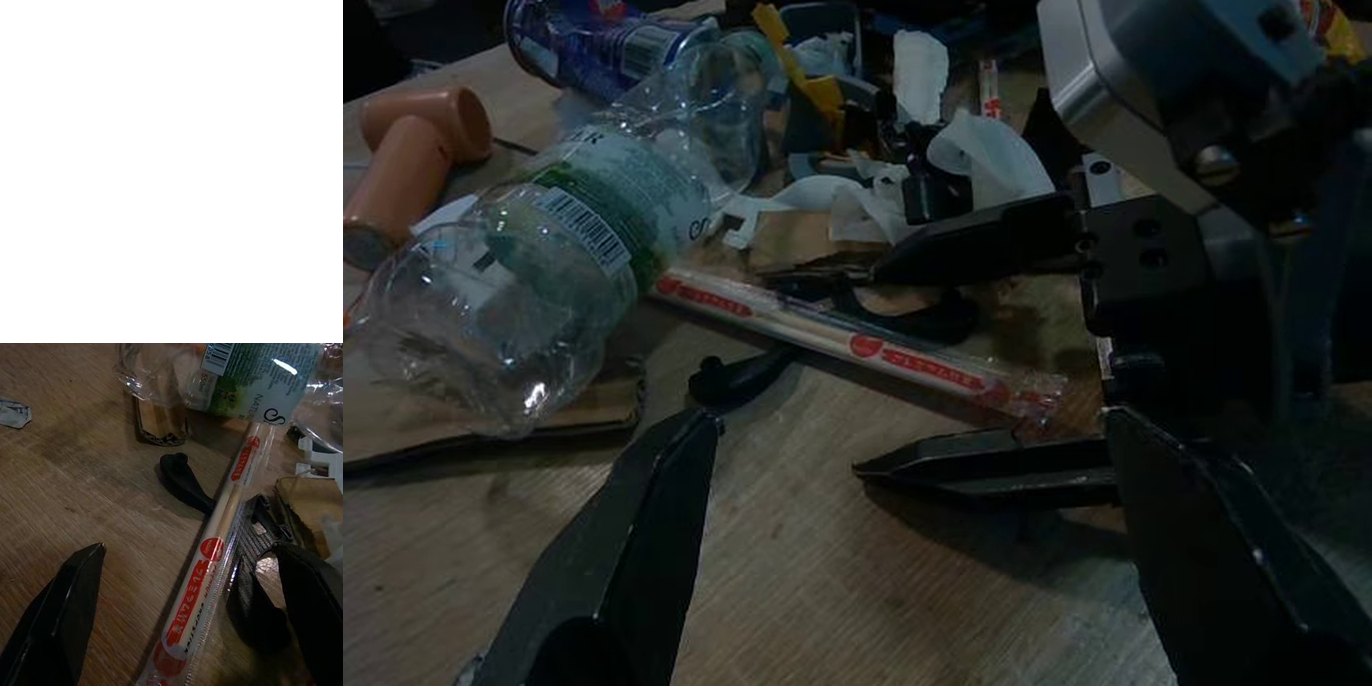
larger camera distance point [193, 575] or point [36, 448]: point [36, 448]
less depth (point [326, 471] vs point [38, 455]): point [38, 455]
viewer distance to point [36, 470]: 13.6 centimetres
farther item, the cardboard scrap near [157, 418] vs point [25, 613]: the cardboard scrap near [157, 418]
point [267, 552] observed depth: 12.6 centimetres
